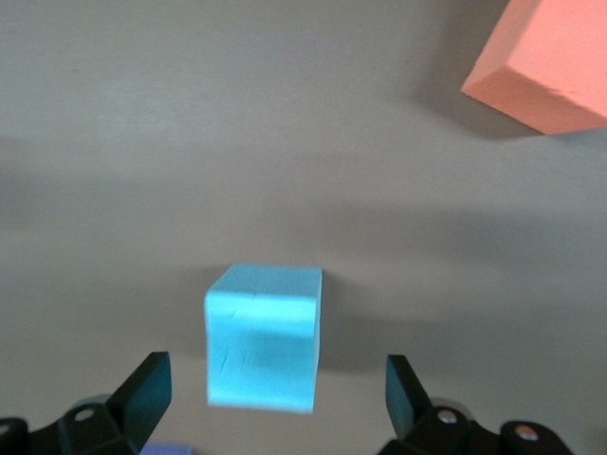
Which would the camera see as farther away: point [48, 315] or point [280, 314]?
point [48, 315]
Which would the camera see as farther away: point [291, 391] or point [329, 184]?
point [329, 184]
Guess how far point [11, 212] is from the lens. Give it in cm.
25.2cm
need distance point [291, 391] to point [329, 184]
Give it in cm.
12.4cm
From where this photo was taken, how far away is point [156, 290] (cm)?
25.4cm
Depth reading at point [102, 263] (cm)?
25.3cm
